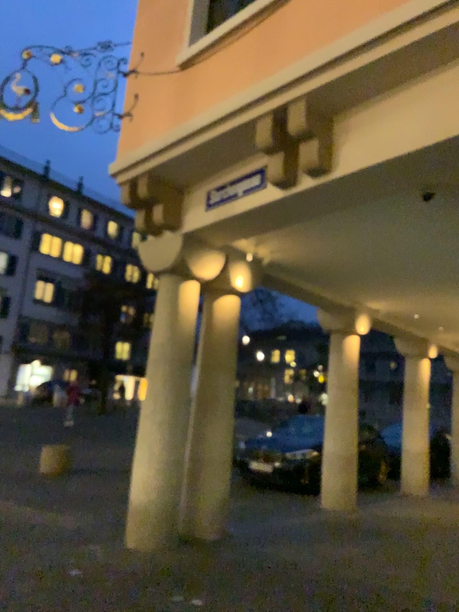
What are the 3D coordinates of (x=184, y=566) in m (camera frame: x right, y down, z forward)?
(-0.37, 2.24, 4.34)

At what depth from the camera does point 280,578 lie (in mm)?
4152

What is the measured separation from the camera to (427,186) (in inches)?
147

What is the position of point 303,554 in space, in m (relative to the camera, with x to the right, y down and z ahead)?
(0.69, 2.35, 4.77)

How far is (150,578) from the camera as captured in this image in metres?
3.96

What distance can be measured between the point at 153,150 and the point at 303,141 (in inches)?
66.0

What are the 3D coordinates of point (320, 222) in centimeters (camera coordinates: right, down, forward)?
(80, -67, 452)

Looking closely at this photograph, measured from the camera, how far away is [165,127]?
483 cm

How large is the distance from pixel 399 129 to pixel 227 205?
67.7 inches

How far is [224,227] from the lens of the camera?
4805 mm

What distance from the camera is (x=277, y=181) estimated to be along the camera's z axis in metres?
3.96

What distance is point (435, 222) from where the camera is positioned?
4484 mm

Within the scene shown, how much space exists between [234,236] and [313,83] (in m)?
1.79

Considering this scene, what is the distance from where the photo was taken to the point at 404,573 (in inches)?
173

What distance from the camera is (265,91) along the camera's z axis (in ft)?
12.1

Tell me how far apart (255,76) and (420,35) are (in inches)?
52.3

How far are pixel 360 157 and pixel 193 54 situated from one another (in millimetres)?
2169
